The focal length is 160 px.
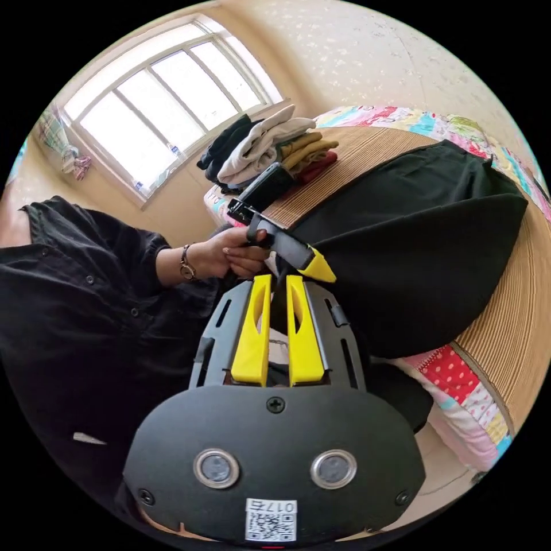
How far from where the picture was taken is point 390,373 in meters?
0.186

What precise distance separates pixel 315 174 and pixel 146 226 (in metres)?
1.532

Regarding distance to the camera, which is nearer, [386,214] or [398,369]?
[398,369]

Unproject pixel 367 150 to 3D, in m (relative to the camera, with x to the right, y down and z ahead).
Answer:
(0.345, -0.476, 0.416)

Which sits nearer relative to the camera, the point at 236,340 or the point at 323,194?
the point at 236,340

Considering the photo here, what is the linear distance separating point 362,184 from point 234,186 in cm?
43.4

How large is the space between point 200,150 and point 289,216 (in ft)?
4.618

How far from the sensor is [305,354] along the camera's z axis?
0.213 ft

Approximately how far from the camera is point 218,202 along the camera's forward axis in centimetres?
73.4

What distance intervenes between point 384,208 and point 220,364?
1.214 feet

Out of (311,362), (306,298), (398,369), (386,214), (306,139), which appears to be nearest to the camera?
(311,362)

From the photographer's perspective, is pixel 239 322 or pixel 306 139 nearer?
pixel 239 322

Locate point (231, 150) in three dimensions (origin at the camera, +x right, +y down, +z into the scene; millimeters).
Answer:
(-153, -463, 455)

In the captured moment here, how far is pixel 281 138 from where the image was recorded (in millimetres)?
344

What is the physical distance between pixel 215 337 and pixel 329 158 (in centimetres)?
61.4

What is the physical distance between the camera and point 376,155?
1.261 ft

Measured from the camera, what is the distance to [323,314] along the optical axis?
8.4cm

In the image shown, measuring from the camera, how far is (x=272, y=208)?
0.450 m

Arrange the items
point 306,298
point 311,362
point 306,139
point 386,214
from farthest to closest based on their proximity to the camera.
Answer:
point 306,139 > point 386,214 > point 306,298 > point 311,362

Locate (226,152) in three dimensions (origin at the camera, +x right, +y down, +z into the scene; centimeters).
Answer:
(-17.2, -46.5, 46.3)

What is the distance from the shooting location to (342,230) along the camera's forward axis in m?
0.288

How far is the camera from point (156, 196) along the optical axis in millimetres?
1100

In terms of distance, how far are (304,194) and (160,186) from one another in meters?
1.400
